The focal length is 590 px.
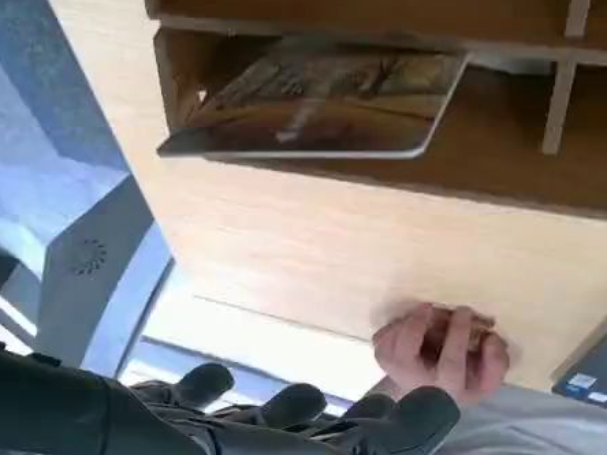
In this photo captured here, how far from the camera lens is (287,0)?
0.150 meters

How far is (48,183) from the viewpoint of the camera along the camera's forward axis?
225.6cm

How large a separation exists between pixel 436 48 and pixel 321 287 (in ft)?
1.384

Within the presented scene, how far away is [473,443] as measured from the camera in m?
0.822

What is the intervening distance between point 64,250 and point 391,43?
133.5 cm

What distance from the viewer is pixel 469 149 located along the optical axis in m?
0.151

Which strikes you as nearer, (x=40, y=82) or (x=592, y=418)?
(x=592, y=418)

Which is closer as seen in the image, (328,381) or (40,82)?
(40,82)

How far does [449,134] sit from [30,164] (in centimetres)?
228.1

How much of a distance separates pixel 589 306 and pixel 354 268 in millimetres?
180

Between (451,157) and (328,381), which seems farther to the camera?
(328,381)

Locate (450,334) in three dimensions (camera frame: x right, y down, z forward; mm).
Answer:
(122, 89, 489)

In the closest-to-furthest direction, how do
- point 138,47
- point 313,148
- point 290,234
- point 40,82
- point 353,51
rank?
point 313,148 → point 353,51 → point 138,47 → point 290,234 → point 40,82

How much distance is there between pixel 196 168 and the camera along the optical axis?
434mm

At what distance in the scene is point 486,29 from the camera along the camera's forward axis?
0.133 m

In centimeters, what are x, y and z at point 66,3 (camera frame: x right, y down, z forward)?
(-13.0, -12.2, 32.7)

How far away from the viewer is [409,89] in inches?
4.82

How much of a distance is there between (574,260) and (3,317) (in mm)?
3331

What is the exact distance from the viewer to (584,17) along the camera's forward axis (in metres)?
0.126

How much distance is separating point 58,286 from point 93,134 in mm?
729

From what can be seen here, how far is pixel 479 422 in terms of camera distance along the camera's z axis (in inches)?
32.47

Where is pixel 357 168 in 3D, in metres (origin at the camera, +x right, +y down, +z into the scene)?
(0.014, -0.015, 0.153)

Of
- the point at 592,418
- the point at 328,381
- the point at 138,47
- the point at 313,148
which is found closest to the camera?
the point at 313,148
